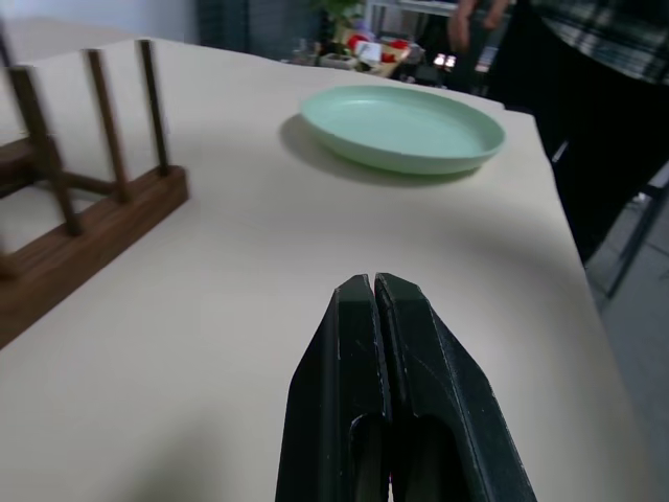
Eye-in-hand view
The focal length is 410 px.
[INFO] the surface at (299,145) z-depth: 0.374 metres
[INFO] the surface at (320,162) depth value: 0.351 metres
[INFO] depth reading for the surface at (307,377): 0.067 metres
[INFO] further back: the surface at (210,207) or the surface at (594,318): the surface at (210,207)
